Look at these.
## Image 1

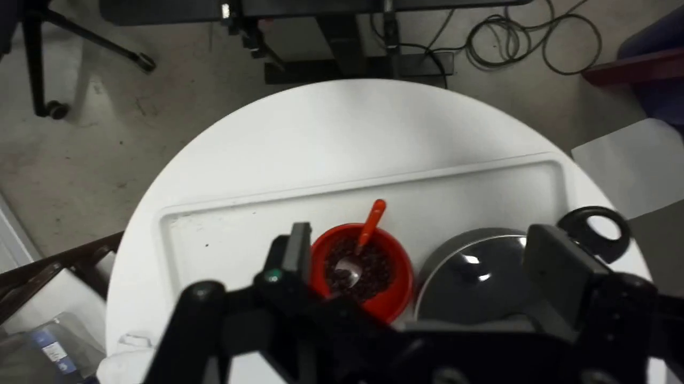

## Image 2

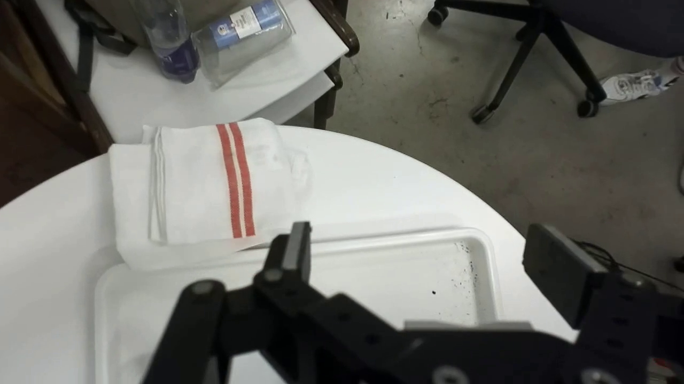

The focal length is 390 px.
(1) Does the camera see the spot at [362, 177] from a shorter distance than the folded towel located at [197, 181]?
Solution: no
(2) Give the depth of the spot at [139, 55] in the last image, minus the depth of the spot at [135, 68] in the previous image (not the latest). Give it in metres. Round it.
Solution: -0.79
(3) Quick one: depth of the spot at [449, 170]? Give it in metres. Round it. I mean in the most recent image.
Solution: 1.41
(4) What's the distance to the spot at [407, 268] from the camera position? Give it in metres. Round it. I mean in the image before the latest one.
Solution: 0.57
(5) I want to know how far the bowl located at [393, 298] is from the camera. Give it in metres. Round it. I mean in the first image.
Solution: 0.59
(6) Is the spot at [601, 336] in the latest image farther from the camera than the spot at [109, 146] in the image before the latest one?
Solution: no
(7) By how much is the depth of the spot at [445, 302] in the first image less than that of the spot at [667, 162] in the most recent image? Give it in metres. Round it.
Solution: 0.99
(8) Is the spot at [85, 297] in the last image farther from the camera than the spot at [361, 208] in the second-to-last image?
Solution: no
